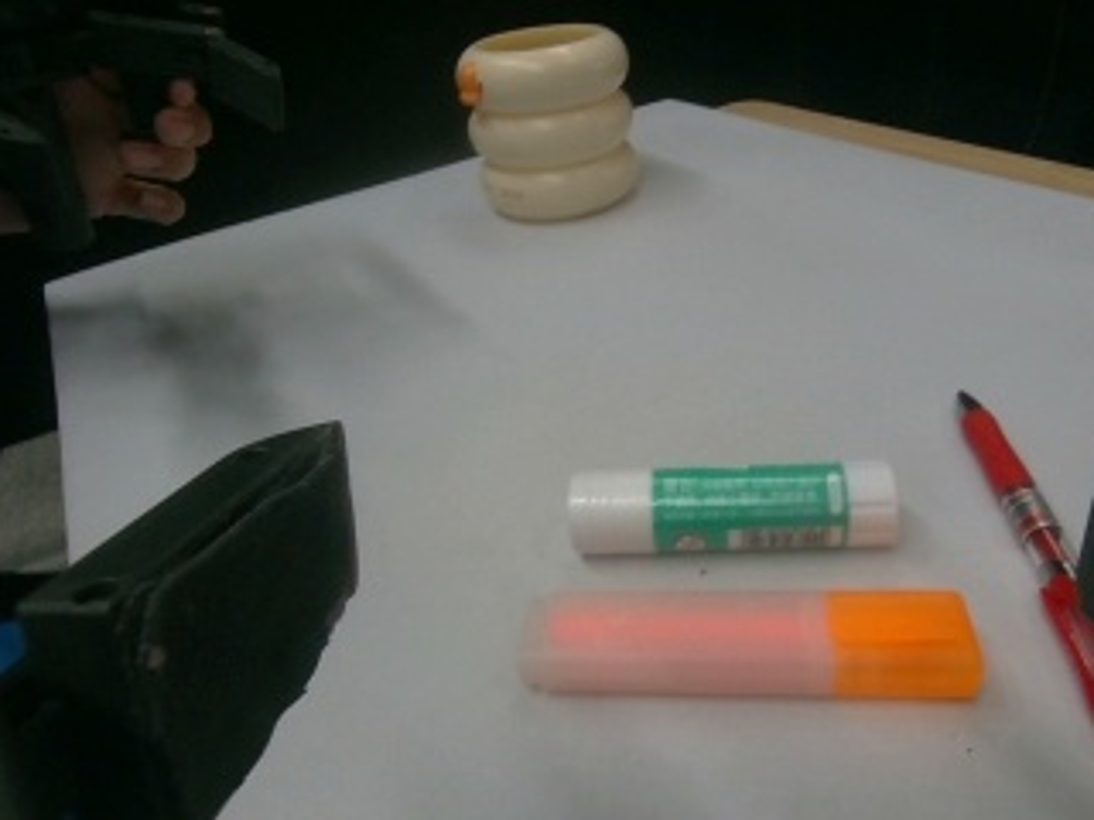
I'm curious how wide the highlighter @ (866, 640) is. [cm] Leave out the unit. 2.5
